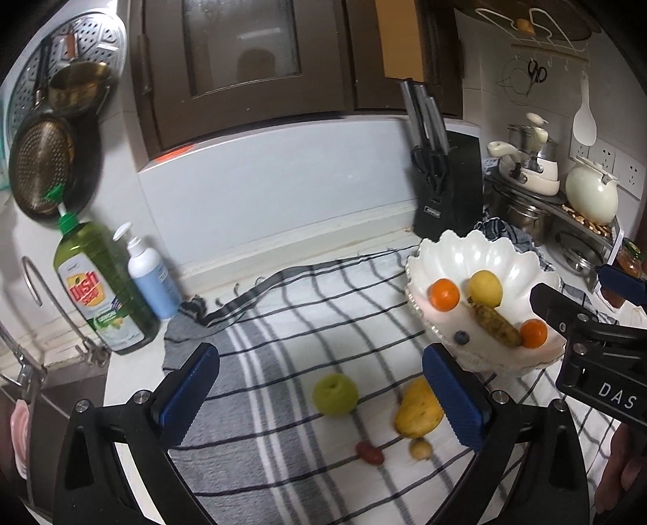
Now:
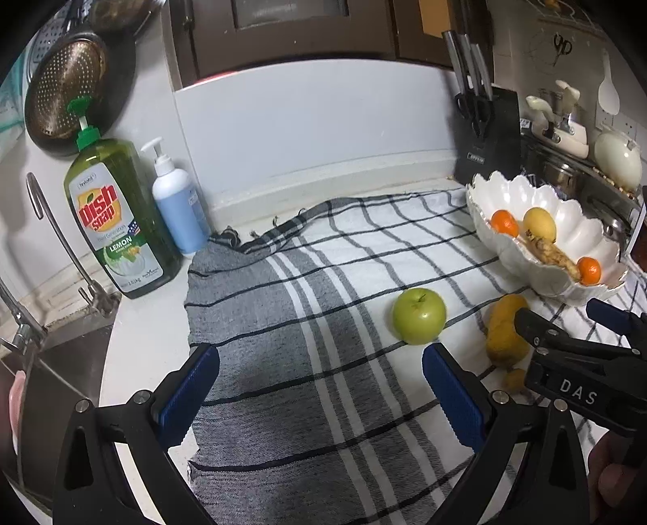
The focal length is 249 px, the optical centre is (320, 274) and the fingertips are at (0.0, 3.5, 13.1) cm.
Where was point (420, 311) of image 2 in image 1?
[331, 397]
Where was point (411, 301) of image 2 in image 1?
[325, 387]
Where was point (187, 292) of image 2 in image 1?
[164, 357]
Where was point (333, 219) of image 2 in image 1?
[285, 289]
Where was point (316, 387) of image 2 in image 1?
[257, 443]
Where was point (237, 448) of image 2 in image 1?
[203, 480]
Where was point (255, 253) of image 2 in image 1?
[216, 325]
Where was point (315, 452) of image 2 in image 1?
[255, 487]
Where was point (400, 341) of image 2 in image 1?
[321, 413]
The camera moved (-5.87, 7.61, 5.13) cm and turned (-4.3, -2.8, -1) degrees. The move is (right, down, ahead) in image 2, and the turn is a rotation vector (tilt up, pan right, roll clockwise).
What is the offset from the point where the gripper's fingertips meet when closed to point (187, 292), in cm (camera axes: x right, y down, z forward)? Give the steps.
In image 1: (164, 357)
Lens distortion: too large to triangulate
Estimated depth ≈ 28.2 cm
Right of the camera ≈ -16.8 cm
Down from the camera ≈ 2.3 cm
Offset = (right, down, depth) - fingertips = (-16.8, 2.3, 28.2) - (0.0, 3.5, 13.1) = (-16.8, -1.2, 15.1) cm
Between the fingers? no
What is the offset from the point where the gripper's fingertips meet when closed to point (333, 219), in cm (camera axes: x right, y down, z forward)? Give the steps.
In image 1: (285, 289)
Lens distortion: small
With the camera's turn undone = (285, 289) rotated by (4.3, 2.8, 1) degrees = (297, 270)
Parallax in y = 270 - 219 = 51 px
Pixels from centre = 270 - 274 = -4 px
Depth = (focal length * move down - pixels from centre * move ahead) / parallax = (249 * 7.61 - (-4) * 5.13) / 51 = (1894.89 - (-20.52)) / 51 = 1915.41 / 51 = 37.6 cm
Right of the camera = (x - centre x) * depth / focal length = (333 - 320) * 37.6 / 249 = 2.0 cm
Down from the camera = (y - centre y) * depth / focal length = (219 - 274) * 37.6 / 249 = -8.3 cm
Offset = (right, down, depth) - fingertips = (2.0, -8.3, 37.6) - (0.0, 3.5, 13.1) = (2.0, -11.8, 24.5) cm
Between the fingers? no
